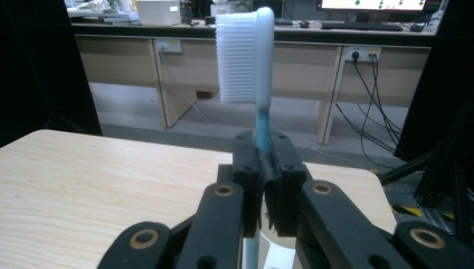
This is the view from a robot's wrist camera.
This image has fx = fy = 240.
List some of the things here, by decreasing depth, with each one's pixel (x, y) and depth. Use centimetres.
1. white power outlet: [172, 45]; 154.9 cm
2. white power outlet: [366, 54]; 134.0 cm
3. black keyboard: [353, 26]; 128.3 cm

